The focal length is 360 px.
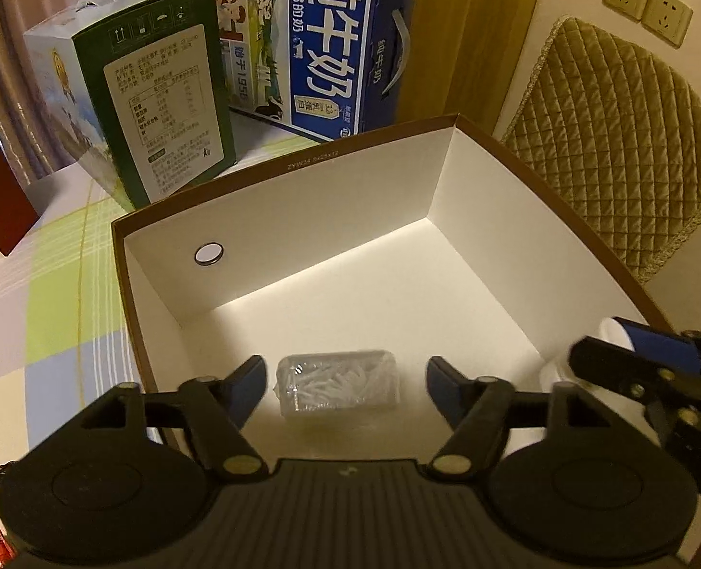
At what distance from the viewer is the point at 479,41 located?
0.516m

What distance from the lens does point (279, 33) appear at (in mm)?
292

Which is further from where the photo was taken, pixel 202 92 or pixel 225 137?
pixel 225 137

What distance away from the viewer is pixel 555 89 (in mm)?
506

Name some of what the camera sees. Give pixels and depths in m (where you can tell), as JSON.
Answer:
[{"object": "brown-rimmed white cardboard box", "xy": [280, 220], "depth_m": 0.226}, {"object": "clear plastic floss-pick box", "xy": [339, 382]}]

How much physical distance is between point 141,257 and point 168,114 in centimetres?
14.7

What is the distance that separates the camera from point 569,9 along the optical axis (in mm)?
428

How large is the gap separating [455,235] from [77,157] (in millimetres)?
454

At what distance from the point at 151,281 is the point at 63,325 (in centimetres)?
13.8

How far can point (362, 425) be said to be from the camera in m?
0.224

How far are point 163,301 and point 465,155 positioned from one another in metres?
0.242

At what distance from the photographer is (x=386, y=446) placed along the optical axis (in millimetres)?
218

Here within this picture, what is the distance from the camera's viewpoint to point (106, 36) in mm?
155

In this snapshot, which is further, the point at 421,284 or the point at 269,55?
the point at 269,55

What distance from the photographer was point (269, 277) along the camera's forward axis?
0.879ft

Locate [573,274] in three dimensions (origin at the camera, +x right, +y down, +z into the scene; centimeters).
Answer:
(14.7, -0.6, 20.4)

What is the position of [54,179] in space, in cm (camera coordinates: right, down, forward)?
(-38.6, -13.3, 33.3)

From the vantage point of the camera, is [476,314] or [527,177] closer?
[527,177]
